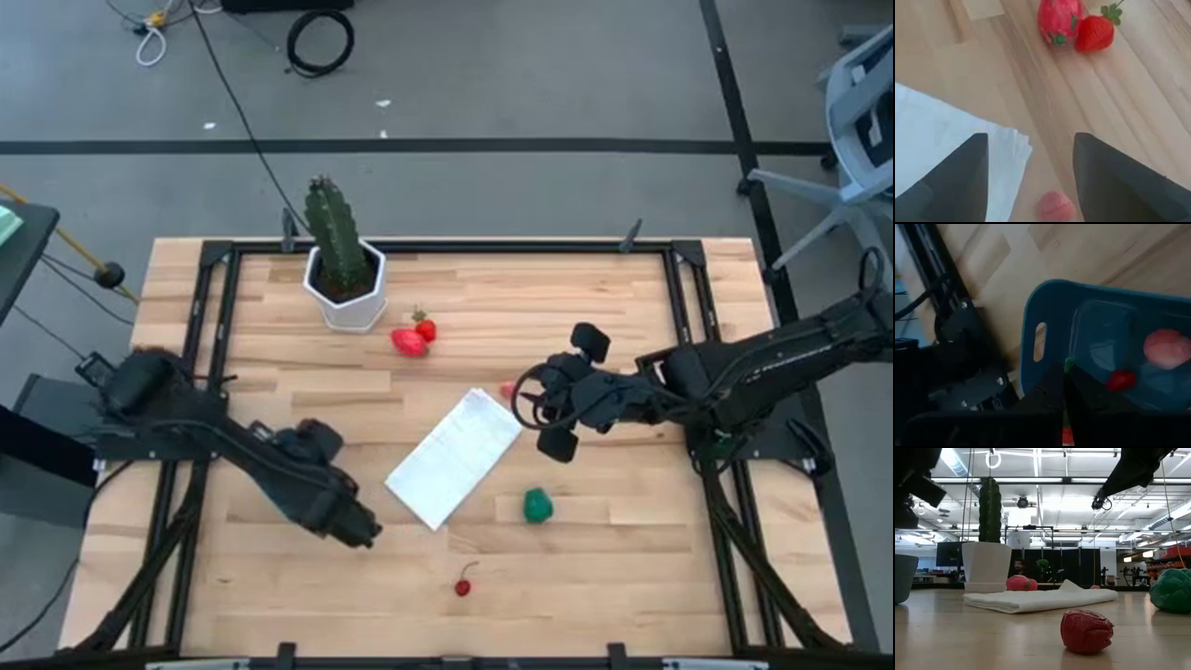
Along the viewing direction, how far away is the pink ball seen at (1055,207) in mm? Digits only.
291
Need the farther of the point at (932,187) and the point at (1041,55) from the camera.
point at (1041,55)
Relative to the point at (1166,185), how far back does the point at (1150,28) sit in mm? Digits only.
356
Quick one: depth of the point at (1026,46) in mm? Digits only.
382
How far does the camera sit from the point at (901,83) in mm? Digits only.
329
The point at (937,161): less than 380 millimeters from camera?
Yes.
